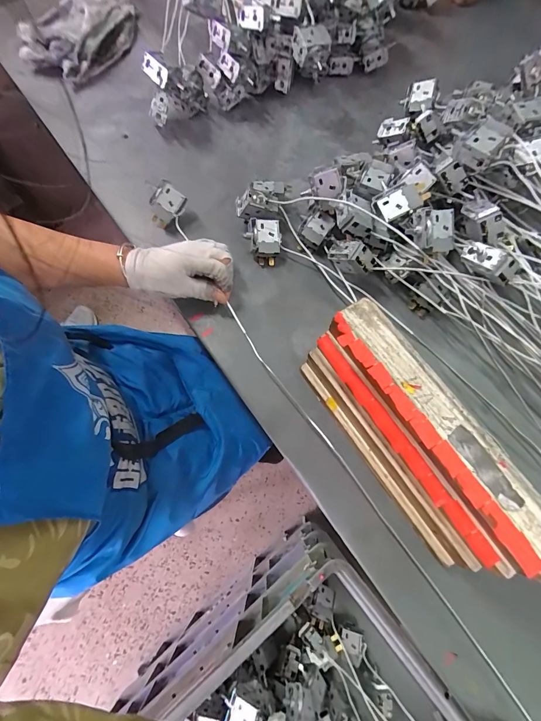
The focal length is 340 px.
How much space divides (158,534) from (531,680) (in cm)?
44.9

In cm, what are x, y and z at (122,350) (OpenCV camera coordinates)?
(-25.4, -1.8, 57.8)

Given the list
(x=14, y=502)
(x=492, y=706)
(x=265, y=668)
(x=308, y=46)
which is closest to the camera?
(x=14, y=502)

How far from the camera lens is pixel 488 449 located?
10.48 inches

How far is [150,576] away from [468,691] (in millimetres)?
888

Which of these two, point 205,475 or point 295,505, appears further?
point 295,505

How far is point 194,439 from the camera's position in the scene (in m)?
0.562

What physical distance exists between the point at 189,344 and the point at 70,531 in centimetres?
43.3

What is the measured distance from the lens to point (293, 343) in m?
0.428

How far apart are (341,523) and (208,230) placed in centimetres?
41.6

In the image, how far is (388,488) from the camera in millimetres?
362

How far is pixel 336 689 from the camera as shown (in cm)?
51.9

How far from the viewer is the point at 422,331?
42.9 centimetres

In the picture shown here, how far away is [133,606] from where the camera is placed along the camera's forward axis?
0.929m

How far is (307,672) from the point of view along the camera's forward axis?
0.501 m

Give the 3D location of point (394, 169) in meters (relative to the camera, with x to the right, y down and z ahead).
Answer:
(0.152, -0.233, 0.413)

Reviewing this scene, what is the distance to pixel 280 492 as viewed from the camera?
1.041 m

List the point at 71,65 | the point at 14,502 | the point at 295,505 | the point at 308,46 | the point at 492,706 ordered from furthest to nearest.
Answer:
1. the point at 295,505
2. the point at 71,65
3. the point at 308,46
4. the point at 492,706
5. the point at 14,502

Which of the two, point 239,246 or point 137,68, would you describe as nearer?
point 239,246

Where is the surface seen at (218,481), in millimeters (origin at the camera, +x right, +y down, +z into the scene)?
(-87, 201, 560)

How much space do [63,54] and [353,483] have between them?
2.635 feet

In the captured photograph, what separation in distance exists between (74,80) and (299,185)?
44.1cm

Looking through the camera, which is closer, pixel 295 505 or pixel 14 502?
pixel 14 502
